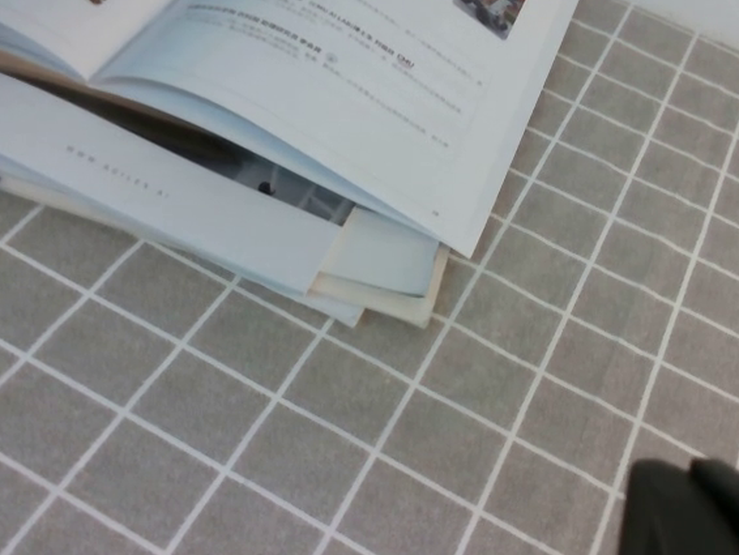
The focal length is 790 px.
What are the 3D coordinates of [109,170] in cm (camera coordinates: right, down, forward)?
(-12.4, -5.1, 38.0)

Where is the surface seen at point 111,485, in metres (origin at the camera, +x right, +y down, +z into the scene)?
(-0.099, 0.080, 0.305)

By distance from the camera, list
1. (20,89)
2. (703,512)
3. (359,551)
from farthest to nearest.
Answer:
(20,89) → (359,551) → (703,512)

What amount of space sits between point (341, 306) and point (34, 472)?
14.6 centimetres

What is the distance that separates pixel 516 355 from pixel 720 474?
26.7 centimetres

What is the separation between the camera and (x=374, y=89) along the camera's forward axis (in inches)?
16.64

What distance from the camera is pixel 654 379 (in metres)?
0.380

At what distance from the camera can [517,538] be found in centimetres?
32.0

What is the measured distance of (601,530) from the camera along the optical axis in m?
0.329

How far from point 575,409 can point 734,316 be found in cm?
11.5

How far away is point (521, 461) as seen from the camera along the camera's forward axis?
0.341 m

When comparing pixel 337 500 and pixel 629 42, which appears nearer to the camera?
pixel 337 500

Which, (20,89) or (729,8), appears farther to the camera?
(729,8)

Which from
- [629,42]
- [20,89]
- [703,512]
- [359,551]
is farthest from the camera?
[629,42]

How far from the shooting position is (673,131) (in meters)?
0.494

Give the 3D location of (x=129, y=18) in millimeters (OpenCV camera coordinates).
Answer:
(-124, -134, 419)

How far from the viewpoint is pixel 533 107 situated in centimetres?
47.3

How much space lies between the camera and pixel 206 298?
36.2 centimetres

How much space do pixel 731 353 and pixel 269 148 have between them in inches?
9.89

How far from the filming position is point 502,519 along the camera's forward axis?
0.324 m

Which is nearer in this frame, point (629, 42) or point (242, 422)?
point (242, 422)

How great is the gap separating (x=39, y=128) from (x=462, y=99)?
0.724 feet

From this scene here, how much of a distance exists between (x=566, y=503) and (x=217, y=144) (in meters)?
0.238
